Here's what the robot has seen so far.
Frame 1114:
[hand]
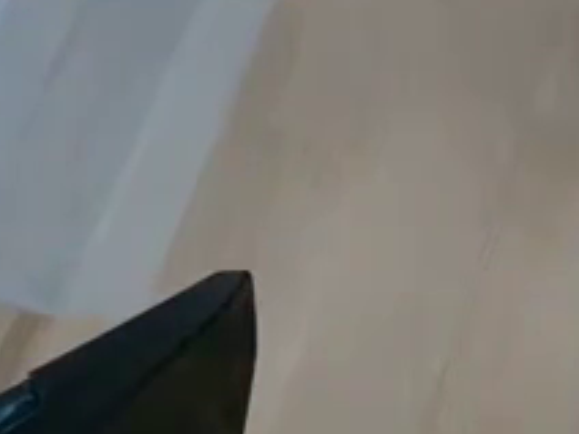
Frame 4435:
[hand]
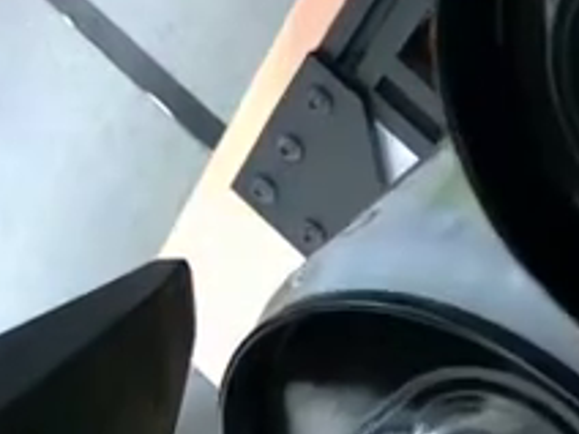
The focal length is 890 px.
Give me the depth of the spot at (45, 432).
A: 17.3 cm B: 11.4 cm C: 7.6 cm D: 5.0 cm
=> C
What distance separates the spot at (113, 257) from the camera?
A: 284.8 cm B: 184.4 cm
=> B
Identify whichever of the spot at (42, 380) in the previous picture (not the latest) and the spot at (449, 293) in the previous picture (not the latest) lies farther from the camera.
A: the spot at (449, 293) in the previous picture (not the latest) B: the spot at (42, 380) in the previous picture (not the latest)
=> A
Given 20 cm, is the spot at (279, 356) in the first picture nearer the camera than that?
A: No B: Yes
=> A
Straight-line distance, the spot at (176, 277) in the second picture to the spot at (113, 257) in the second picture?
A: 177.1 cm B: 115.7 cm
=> A
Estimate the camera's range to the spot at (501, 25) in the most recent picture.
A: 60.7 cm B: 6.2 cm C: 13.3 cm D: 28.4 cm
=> B
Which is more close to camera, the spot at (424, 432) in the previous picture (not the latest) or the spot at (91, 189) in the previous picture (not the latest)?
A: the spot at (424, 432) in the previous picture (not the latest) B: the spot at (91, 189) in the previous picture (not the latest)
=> A
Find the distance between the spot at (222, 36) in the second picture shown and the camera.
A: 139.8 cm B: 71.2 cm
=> A
